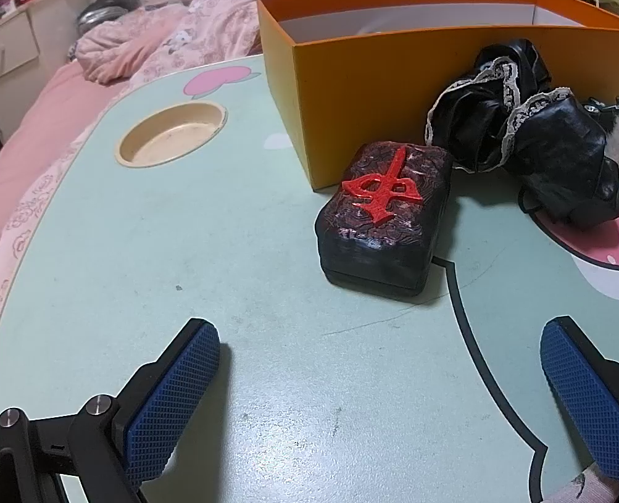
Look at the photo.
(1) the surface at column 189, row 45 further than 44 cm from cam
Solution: yes
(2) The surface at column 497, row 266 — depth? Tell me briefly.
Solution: Approximately 12.8 cm.
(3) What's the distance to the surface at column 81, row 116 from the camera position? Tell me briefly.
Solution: 72.8 cm from the camera.
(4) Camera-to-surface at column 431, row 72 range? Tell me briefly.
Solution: Close to 13.6 cm.
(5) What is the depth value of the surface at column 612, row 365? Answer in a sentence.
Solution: Its depth is about 6.6 cm.
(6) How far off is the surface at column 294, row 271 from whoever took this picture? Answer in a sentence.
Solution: It's about 14.1 cm away.
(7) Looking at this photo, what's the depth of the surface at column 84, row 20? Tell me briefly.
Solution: About 102.5 cm.
